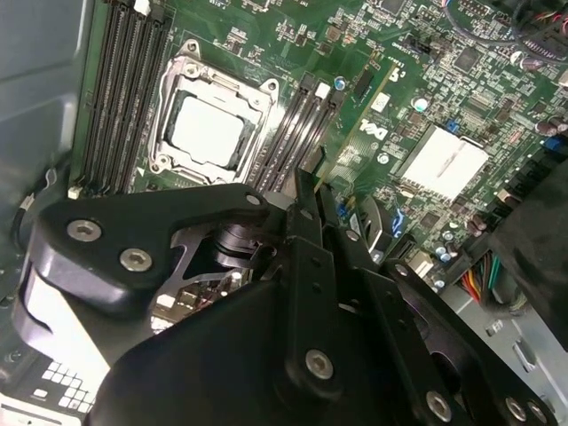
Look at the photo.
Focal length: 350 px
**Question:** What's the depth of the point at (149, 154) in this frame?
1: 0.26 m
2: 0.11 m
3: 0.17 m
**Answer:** 1

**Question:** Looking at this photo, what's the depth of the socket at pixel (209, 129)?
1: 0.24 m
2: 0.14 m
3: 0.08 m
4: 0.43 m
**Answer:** 1

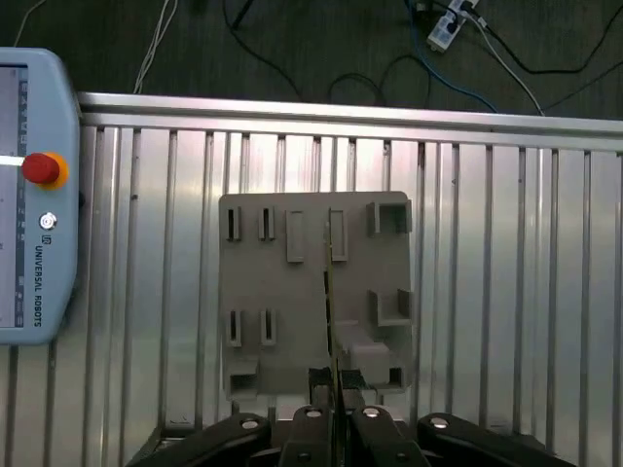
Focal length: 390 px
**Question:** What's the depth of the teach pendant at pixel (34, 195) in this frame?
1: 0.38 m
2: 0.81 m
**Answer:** 1

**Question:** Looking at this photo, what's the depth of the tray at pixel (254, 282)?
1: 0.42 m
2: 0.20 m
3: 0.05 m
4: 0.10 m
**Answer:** 1

